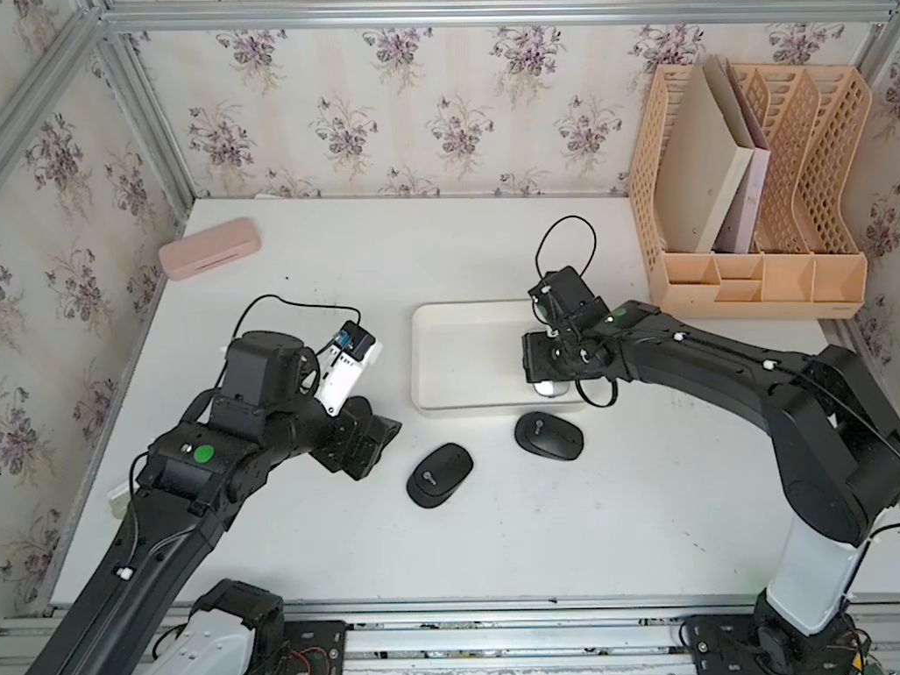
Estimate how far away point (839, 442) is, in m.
0.52
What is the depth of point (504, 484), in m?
0.88
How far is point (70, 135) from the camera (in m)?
0.92
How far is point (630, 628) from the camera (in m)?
0.78
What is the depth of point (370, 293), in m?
1.09
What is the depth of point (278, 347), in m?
0.58
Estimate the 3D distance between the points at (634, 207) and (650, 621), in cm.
69.6
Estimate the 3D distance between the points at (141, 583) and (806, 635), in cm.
60.5
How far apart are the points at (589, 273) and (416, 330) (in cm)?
31.2
